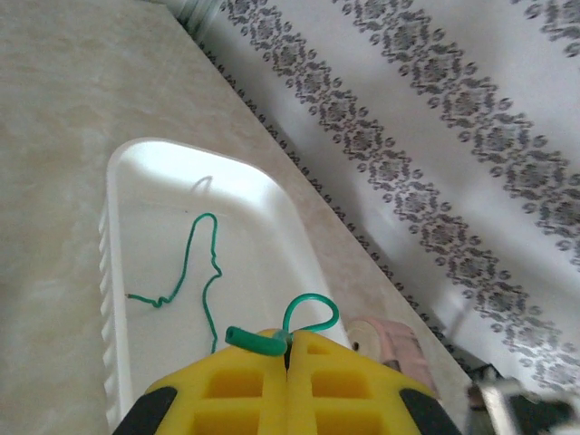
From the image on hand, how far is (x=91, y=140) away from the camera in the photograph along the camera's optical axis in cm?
31.3

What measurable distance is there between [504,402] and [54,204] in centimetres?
31.7

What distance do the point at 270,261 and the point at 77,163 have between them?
0.606 feet

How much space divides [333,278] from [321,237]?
0.187 ft

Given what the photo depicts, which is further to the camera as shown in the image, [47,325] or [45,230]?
[45,230]

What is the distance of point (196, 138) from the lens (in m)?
0.408

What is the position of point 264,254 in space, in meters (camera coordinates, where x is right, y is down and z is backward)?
(-0.019, 0.032, -0.344)

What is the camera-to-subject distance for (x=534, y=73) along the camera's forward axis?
402 millimetres

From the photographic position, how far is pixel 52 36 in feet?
1.183

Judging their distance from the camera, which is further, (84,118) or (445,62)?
(445,62)

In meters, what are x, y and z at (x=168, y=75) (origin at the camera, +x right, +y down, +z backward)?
(-0.146, -0.183, -0.447)

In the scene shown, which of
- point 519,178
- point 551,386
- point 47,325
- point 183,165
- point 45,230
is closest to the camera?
point 47,325

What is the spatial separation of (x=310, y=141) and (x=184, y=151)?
32.0 cm

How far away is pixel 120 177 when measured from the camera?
0.257 meters

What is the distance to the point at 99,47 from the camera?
0.397 metres

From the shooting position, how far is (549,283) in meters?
0.449

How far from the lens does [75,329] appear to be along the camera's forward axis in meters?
0.220
